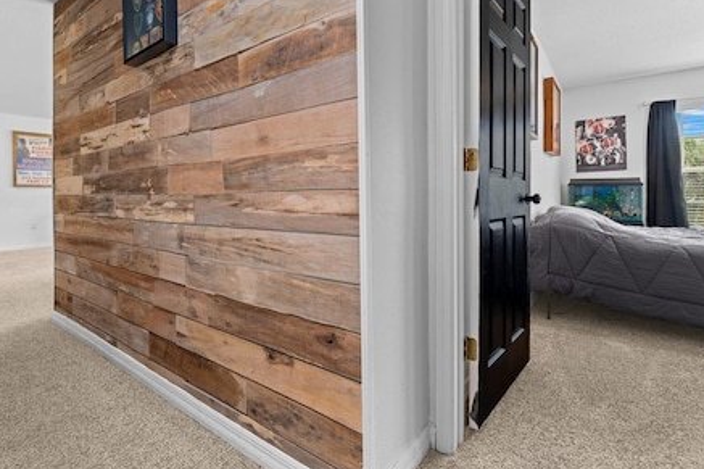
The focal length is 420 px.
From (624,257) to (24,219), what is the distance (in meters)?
8.27

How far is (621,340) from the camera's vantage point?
251 centimetres

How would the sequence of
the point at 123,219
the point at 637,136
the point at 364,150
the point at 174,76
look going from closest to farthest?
the point at 364,150 < the point at 174,76 < the point at 123,219 < the point at 637,136

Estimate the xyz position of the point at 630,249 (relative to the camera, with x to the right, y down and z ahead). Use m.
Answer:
(1.76, 0.08, 2.59)

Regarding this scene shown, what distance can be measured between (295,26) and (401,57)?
1.11 feet

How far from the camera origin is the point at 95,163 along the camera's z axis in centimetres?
229

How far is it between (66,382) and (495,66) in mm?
2400

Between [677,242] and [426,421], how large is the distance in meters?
2.10

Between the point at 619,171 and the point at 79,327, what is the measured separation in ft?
19.1

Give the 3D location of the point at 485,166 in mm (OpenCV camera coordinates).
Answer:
(503, -259, 1529)

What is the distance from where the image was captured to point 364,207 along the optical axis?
1.12 meters

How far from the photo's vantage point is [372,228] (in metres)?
1.15

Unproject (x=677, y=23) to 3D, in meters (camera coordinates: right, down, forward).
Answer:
(2.77, -1.80, 3.33)

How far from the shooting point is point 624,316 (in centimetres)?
294

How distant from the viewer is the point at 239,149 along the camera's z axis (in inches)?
56.4

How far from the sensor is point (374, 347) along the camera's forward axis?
1191mm

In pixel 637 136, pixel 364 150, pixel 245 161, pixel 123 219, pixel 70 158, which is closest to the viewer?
pixel 364 150

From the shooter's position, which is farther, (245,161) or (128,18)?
(128,18)

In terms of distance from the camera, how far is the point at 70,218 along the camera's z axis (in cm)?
259

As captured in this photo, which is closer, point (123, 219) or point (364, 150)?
point (364, 150)

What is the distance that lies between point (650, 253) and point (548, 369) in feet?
3.52

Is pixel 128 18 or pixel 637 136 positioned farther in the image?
pixel 637 136

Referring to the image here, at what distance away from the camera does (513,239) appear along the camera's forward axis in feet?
6.30
